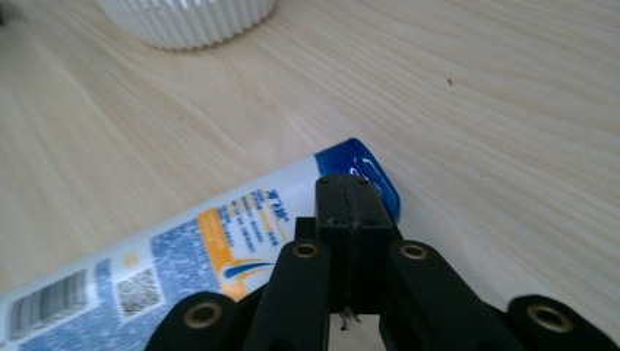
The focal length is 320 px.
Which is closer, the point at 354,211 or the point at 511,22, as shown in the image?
the point at 354,211

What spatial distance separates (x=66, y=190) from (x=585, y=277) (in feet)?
0.830

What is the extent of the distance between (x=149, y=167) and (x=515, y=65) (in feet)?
0.717

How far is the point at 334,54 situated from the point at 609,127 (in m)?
0.152

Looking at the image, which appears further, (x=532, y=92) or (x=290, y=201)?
(x=532, y=92)

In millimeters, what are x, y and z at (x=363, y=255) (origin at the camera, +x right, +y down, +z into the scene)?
(13, 19, 77)

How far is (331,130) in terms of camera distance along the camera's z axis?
17.5 centimetres

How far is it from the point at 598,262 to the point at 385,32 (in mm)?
167

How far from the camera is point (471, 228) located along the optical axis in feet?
0.467

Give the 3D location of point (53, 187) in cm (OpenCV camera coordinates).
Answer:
(-14.3, 0.6, 17.6)

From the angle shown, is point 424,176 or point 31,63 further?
point 31,63

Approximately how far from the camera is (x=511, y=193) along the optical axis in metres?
0.148

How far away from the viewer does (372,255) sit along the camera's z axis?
0.077 meters

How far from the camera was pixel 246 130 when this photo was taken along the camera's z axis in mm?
181

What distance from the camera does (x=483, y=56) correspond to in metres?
0.191

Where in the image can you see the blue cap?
(370, 176)

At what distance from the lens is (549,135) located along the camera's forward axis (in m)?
0.161

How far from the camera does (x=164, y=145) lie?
18.2 cm
